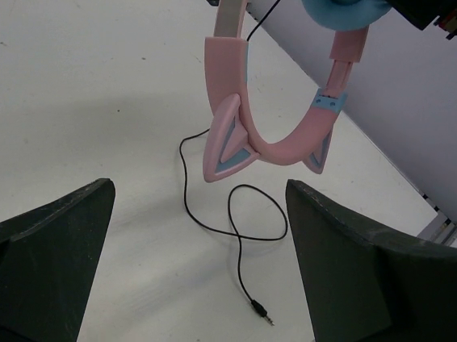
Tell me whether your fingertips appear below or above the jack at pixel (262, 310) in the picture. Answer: above
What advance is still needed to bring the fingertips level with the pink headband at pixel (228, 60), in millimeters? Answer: 71 mm
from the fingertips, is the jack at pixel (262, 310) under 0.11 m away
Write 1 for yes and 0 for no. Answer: 0
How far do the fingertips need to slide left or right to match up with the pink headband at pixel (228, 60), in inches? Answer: right 0.6 in
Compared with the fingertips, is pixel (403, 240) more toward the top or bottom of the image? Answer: bottom
